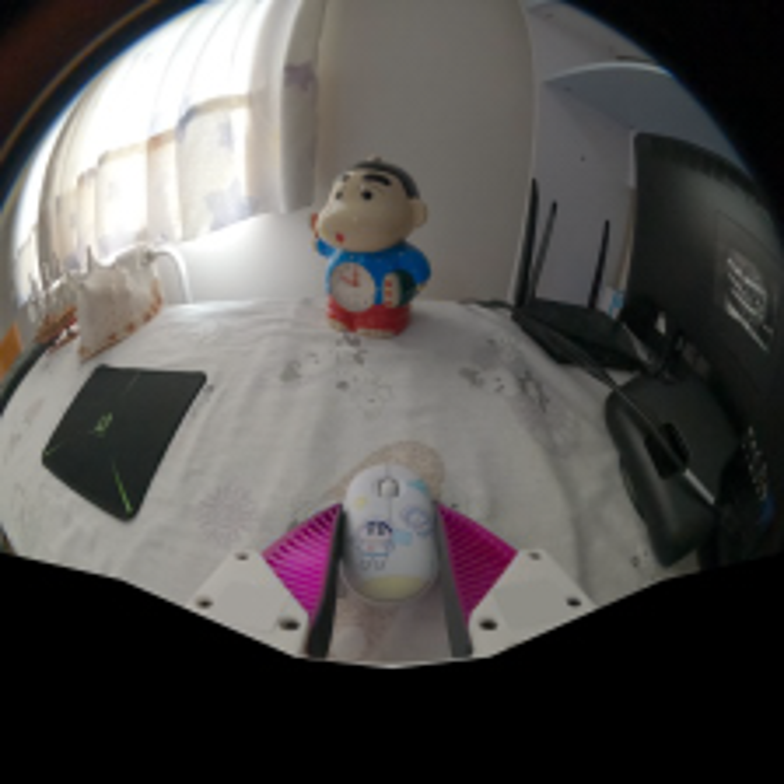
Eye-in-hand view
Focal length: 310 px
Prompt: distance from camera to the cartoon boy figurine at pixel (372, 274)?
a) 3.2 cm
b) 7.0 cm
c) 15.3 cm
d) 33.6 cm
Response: d) 33.6 cm

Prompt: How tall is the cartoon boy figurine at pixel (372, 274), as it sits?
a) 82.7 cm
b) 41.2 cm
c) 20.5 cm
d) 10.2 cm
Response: c) 20.5 cm

